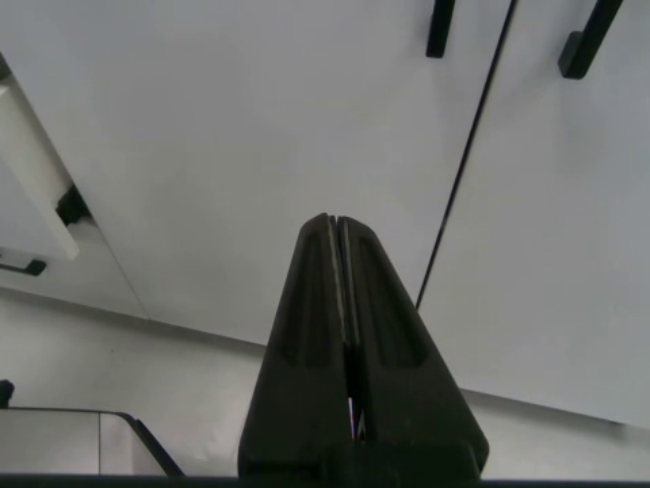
closer to camera: the point at (573, 336) or the point at (538, 212)? Use a full sentence.
=> Comparing the point at (573, 336) and the point at (538, 212), the smaller distance from the camera belongs to the point at (538, 212).
Between the point at (582, 389) and the point at (233, 119), which is nearer the lens? Use a full sentence.
=> Of the two, the point at (233, 119) and the point at (582, 389), the one nearest the camera is the point at (233, 119).
Can you tell how far the point at (634, 31) is from the camera? Use a full sentence.
=> The z-distance from the camera to the point at (634, 31) is 27.2cm.
Does the point at (551, 382) appear closer to the camera than the point at (500, 214) in this picture?
=> No
